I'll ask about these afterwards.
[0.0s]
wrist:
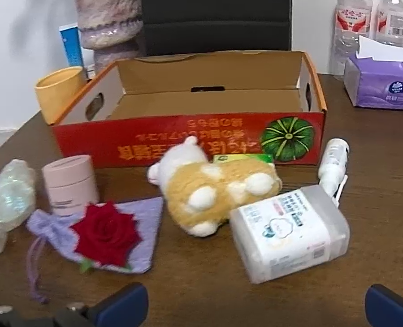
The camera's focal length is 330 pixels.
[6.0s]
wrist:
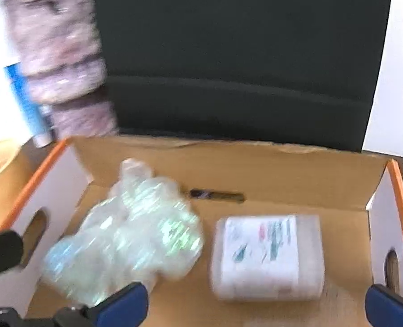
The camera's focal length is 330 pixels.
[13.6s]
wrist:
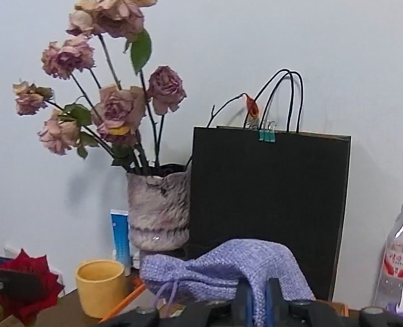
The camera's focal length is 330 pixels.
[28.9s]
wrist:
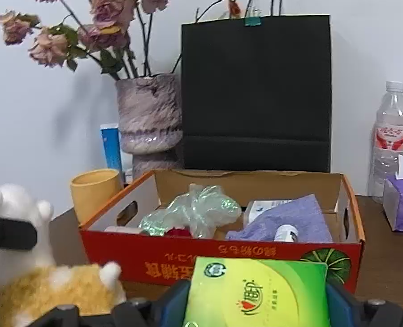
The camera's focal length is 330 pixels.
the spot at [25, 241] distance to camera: 18.0 cm
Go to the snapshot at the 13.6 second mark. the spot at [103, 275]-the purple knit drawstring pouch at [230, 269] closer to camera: The purple knit drawstring pouch at [230, 269]
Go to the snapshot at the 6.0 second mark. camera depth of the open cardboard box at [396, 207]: 23.0 cm
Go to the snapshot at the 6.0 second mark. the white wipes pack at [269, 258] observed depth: 23.1 cm
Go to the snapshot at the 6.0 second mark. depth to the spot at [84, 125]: 41.7 cm
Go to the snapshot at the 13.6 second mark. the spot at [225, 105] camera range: 61.2 cm
